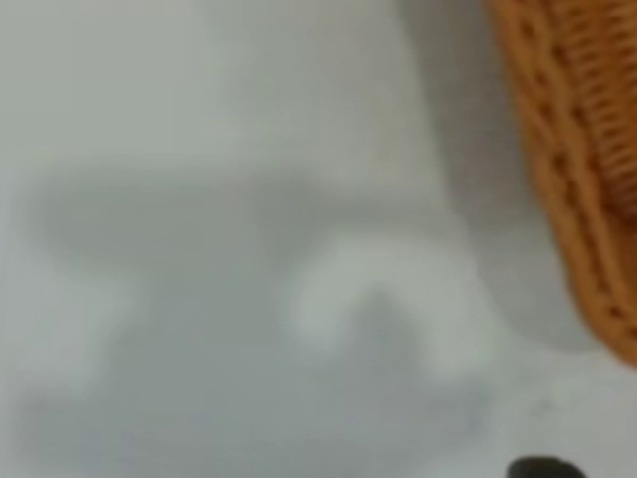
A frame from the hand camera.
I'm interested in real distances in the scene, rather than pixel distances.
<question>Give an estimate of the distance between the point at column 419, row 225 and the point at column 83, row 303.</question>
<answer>12.1 centimeters</answer>
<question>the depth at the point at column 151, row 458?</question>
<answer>44.1 centimeters</answer>
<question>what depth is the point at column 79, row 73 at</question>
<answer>44.0 centimeters</answer>
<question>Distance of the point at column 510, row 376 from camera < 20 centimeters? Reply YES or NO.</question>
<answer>NO</answer>
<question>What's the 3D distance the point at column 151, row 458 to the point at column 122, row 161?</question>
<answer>10.4 centimeters</answer>
